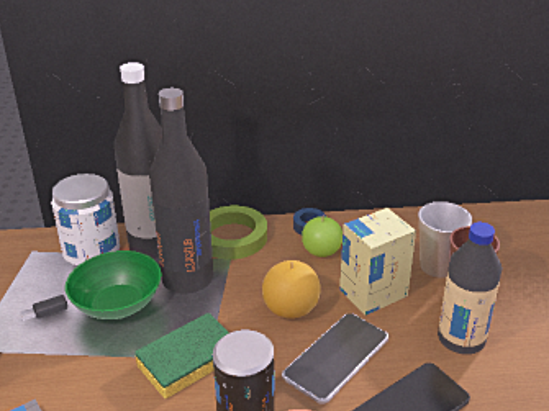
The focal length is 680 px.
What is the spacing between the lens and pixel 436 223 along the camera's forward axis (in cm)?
104.5

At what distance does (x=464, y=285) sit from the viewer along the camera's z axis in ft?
2.755

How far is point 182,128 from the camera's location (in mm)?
889

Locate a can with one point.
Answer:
[243,385]

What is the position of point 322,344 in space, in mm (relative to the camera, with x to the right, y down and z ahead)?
(64, 184, 910)

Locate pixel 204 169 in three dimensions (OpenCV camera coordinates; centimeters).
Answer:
(-9.4, -4.9, 92.8)

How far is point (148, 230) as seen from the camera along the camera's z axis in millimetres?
1045

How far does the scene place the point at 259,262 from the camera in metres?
1.065

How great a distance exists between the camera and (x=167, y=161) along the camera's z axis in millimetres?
899

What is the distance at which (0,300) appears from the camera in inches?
39.58

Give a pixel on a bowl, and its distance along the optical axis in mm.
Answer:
(113, 284), 1020 mm

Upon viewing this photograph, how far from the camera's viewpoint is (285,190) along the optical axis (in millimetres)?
1532
